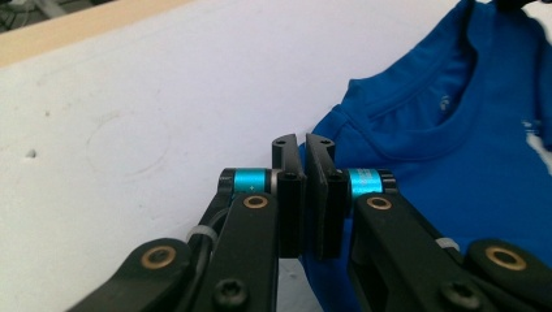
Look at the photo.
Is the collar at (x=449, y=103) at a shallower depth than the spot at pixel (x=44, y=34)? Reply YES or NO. YES.
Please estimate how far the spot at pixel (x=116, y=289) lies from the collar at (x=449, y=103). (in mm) 223 millimeters.
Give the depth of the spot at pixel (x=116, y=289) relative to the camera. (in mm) 50 millimeters.
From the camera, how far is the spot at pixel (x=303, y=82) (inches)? 9.0 inches.
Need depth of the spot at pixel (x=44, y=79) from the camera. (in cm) 20.7 centimeters.
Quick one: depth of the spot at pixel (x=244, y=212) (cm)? 7.1 centimeters.
